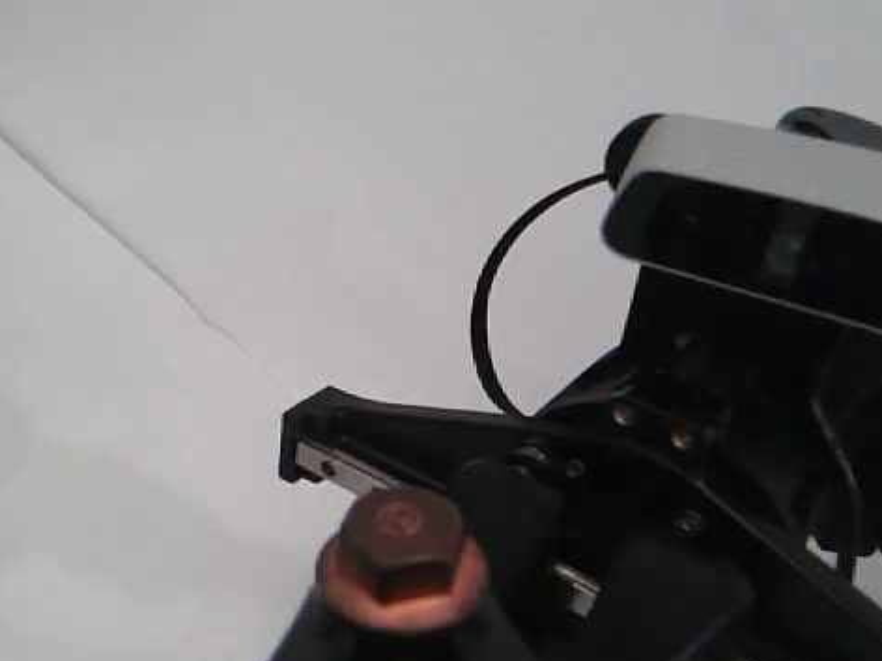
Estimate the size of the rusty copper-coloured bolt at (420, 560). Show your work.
Actual size ≈ 1.9 cm
Edges: (320, 560), (484, 560)
Size in the image = 484 - 320 = 164 px
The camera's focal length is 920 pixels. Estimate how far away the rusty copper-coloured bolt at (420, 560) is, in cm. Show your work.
Distance from the camera = focal length * actual size / size in the image = 920 * 1.9 / 164 = 10.7 cm
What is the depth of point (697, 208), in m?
0.168
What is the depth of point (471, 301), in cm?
64.3
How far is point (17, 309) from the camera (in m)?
0.585
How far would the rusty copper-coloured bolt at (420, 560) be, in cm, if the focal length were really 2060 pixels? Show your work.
Distance from the camera = focal length * actual size / size in the image = 2060 * 1.9 / 164 = 23.9 cm
